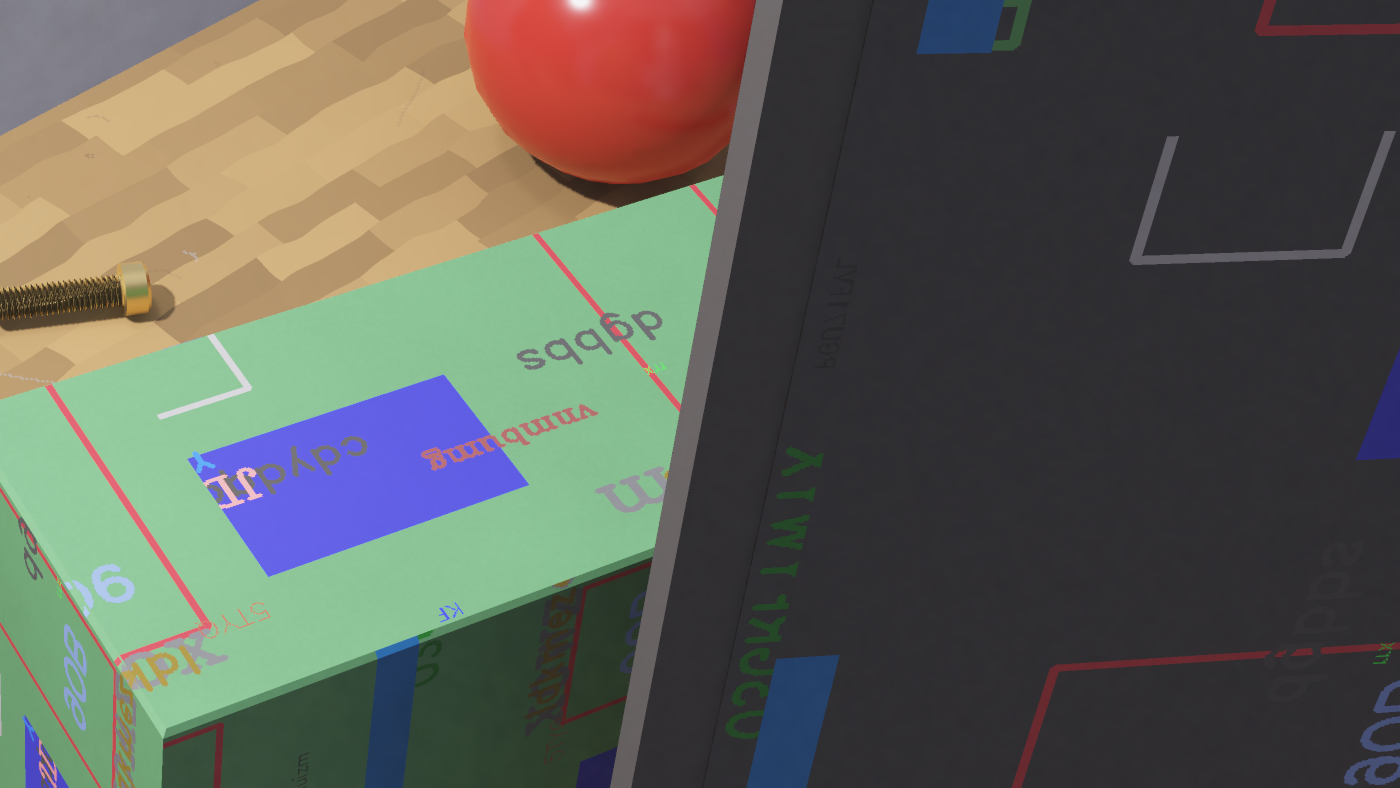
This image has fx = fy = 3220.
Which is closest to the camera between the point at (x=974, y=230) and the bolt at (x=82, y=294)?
the point at (x=974, y=230)
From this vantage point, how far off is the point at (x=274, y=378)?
approx. 45.7 cm
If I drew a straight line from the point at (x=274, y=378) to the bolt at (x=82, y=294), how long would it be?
approx. 30.6 cm
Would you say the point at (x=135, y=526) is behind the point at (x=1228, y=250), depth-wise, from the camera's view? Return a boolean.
true
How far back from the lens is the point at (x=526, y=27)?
approx. 77.4 cm
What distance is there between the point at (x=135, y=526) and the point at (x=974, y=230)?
approx. 14.6 cm
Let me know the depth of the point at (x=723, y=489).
approx. 35.8 cm
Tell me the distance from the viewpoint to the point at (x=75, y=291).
approx. 75.1 cm
